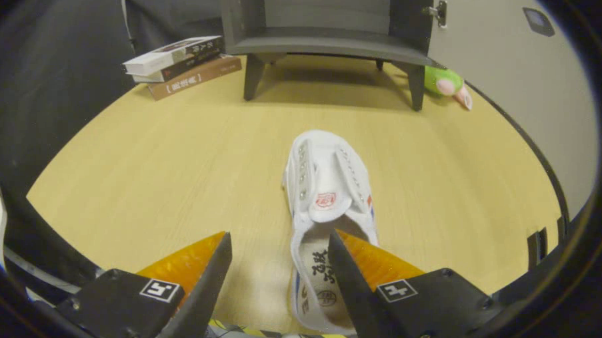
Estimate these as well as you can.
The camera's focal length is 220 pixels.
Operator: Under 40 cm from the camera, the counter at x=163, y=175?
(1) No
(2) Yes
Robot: 2
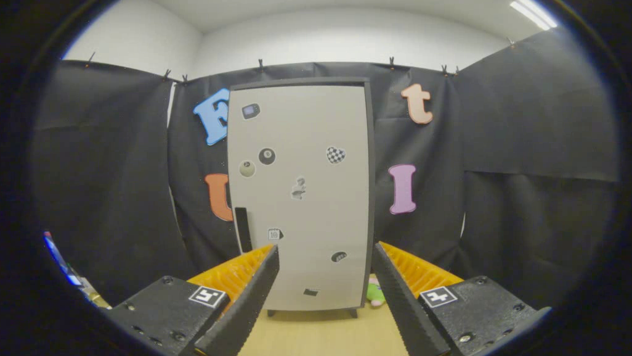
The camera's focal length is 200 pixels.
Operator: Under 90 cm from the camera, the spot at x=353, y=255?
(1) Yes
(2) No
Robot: 1
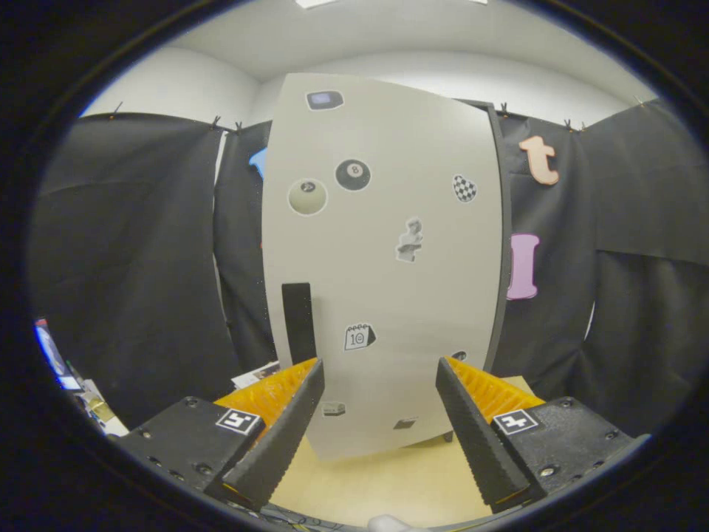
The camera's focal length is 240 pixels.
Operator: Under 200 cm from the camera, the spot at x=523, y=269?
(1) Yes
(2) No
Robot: 1
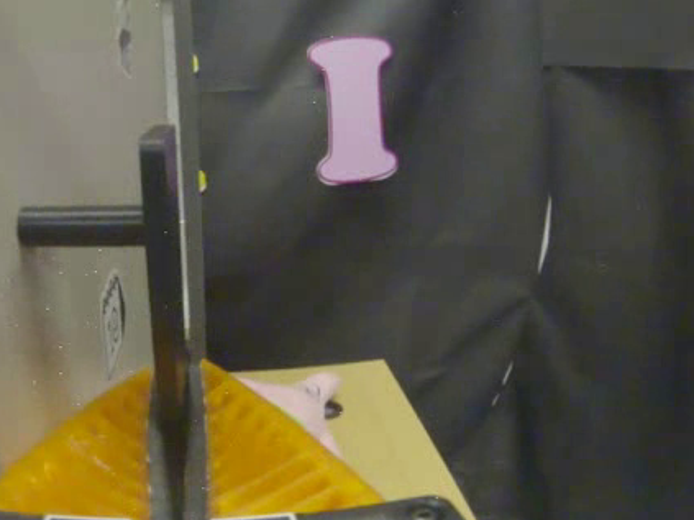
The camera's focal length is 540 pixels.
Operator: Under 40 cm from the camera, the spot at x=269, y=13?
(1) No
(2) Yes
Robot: 1
